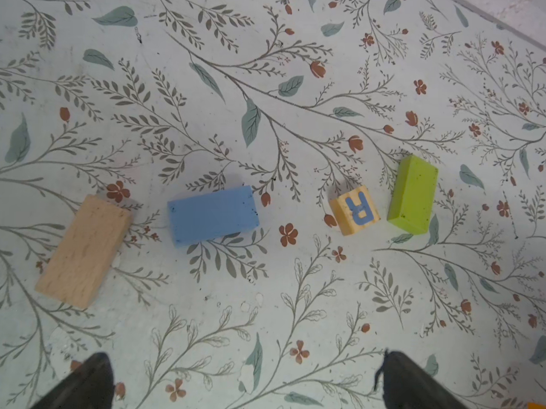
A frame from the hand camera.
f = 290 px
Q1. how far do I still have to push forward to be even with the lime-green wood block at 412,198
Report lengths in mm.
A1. ~160 mm

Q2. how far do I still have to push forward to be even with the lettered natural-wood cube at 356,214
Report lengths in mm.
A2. ~139 mm

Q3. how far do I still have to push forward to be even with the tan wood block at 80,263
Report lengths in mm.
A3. ~79 mm

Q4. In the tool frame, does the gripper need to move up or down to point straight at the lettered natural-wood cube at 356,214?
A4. down

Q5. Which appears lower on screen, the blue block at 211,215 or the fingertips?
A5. the fingertips

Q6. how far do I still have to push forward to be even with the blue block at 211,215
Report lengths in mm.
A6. ~114 mm

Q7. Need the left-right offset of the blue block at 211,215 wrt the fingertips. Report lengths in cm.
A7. left 2.5 cm

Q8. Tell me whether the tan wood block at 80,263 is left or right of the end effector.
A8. left

